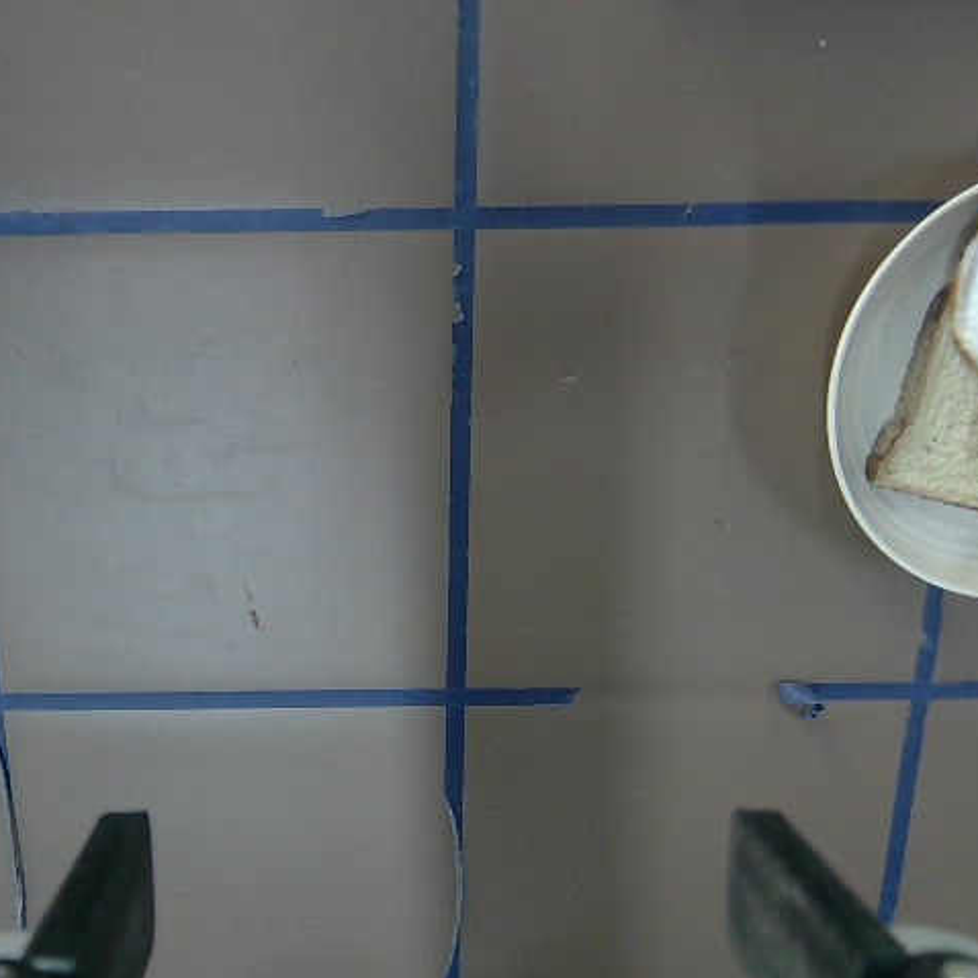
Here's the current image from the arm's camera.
- planar end effector move to the bread at (942, 449): Right by 25.4 centimetres and up by 4.7 centimetres
- the bread at (942, 449) forward separation from the gripper tips along the gripper's pointing direction: 28.5 centimetres
